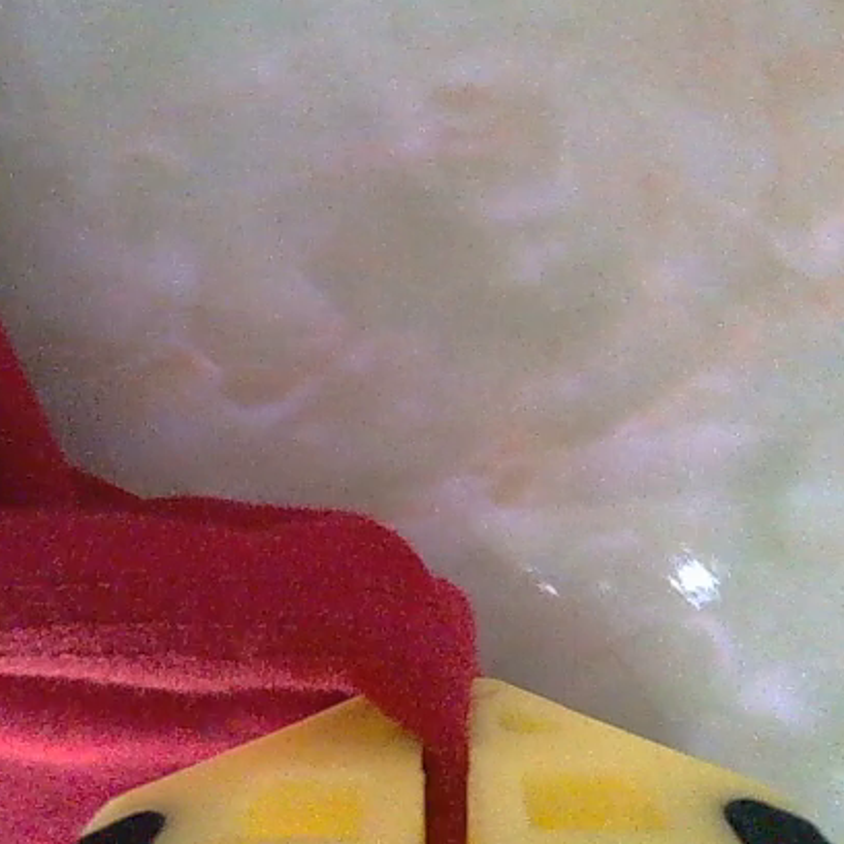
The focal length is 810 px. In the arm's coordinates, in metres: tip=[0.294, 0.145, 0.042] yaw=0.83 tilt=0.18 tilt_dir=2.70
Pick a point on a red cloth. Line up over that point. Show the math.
Red cloth: pixel (7, 640)
Spot straight below the gripper: (452, 591)
Offset right in the picture ≈ -0.042 m
Offset up in the picture ≈ 0.017 m, after correcting for the viewing angle (in raw pixels, the point is below the landing spot)
Picture right, in the arm's axes = (cos(yaw), sin(yaw)) = (cos(0.83), sin(0.83)) = (0.675, 0.738)
Picture up, in the arm's axes = (-sin(yaw), cos(yaw)) = (-0.738, 0.675)
Move = offset right × picture right + offset up × picture up = -0.042 × (0.675, 0.738) + 0.017 × (-0.738, 0.675) = (-0.041, -0.020) m
New position = tip + move = (0.294, 0.145) + (-0.041, -0.020) = (0.253, 0.125) m
Length of the move = √((-0.041)² + (-0.020)²) = 0.046 m
Already lined up (within 0.02 m)? 0.046 ≥ 0.02, so no
